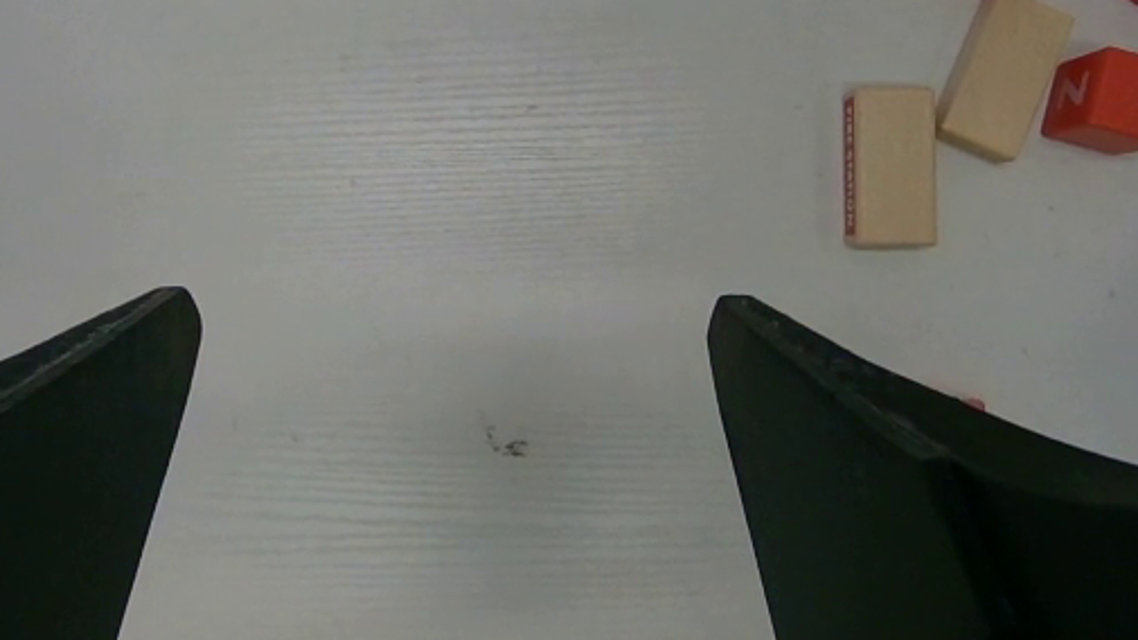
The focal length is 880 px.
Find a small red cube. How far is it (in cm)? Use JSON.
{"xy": [1116, 95], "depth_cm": 30.7}
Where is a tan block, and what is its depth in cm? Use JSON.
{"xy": [992, 100], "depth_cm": 32.4}
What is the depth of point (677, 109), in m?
0.342
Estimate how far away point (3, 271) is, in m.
0.350
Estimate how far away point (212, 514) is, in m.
0.340
